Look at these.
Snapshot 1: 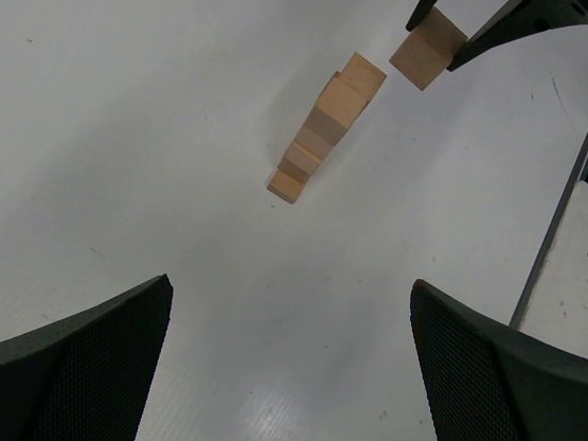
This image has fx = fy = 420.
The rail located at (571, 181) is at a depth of 51.2 centimeters.
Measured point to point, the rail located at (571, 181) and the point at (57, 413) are 59.2 centimeters apart.
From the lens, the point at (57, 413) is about 8.2 centimeters away.
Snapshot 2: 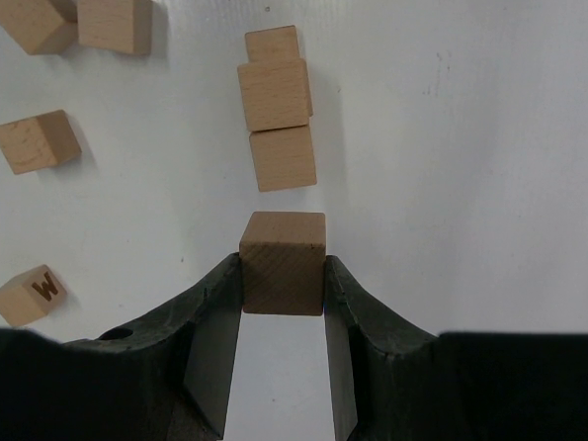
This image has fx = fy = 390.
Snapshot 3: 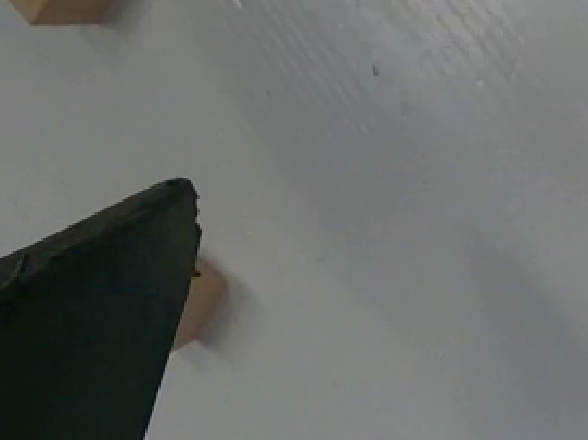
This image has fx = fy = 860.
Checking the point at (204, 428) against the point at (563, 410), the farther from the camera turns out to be the point at (204, 428).
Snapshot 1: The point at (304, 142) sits 34.0 centimeters from the camera.
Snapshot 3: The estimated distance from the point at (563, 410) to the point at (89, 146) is 20.0 centimeters.
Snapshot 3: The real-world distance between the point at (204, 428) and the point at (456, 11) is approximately 18.6 centimeters.
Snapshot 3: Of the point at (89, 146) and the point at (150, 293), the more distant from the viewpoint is the point at (89, 146).
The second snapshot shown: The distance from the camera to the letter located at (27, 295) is 27.6 centimeters.
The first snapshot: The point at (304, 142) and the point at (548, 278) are 33.3 centimeters apart.
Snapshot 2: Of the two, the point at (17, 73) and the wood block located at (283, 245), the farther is the point at (17, 73).
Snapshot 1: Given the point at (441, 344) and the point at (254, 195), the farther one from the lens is the point at (254, 195).
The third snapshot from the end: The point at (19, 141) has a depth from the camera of 36.6 centimeters.
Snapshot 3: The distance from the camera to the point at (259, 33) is 29.5 centimeters.
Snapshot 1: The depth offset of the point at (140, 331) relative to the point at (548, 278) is -33.7 centimeters.
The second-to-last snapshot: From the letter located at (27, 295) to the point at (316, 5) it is 27.6 centimeters.
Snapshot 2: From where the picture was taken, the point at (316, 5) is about 22.8 centimeters away.
